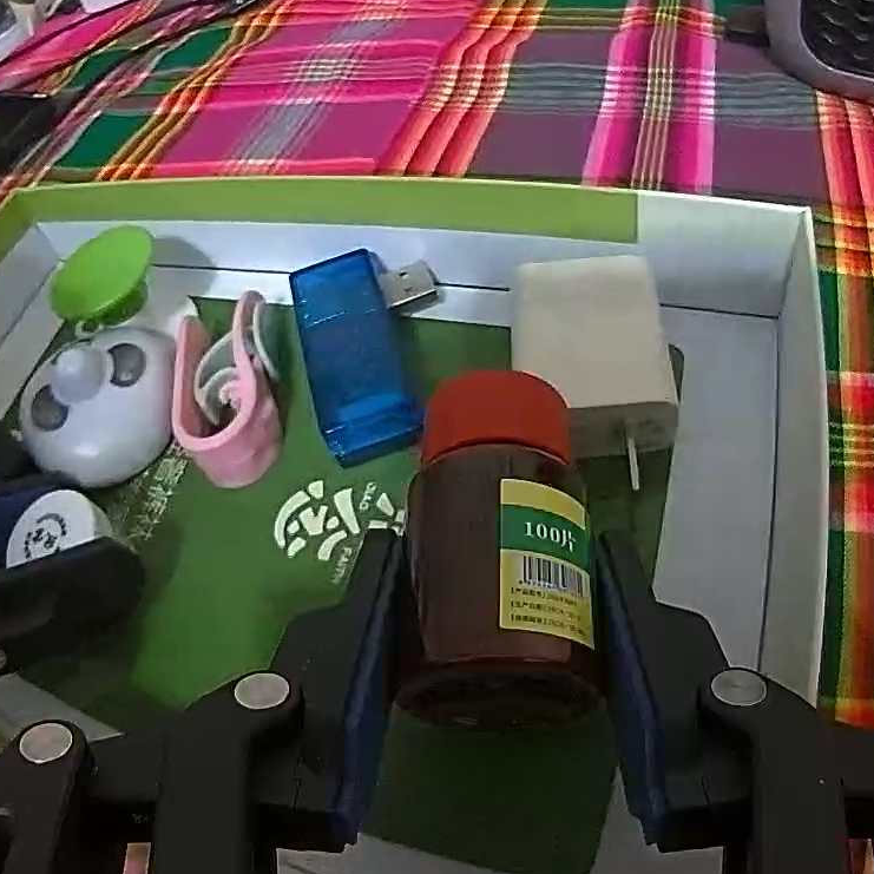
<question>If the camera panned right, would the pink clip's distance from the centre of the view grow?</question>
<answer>yes</answer>
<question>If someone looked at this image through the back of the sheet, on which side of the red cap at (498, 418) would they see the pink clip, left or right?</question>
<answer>right</answer>
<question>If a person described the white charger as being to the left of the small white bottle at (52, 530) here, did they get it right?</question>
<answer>no</answer>
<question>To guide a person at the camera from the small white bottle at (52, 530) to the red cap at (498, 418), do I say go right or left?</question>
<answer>right</answer>
